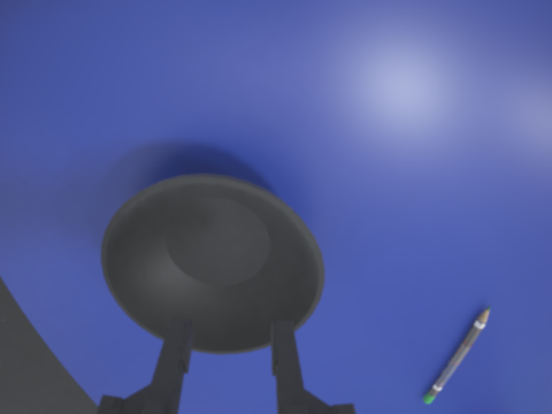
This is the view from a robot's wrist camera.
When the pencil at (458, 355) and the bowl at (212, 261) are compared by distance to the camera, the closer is the bowl.
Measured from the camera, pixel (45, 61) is 15.9 cm away.
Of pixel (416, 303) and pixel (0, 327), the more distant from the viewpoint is pixel (0, 327).
